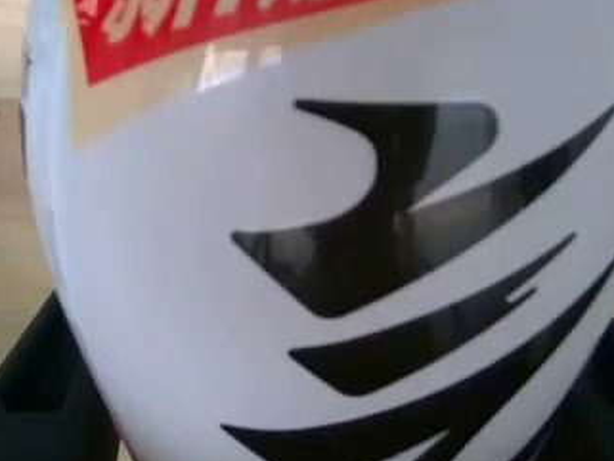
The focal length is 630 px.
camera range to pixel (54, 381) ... 8.6 cm
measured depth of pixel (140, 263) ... 6.1 cm
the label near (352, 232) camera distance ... 5.8 cm
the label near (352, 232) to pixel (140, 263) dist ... 2.1 cm
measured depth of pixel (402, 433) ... 7.0 cm
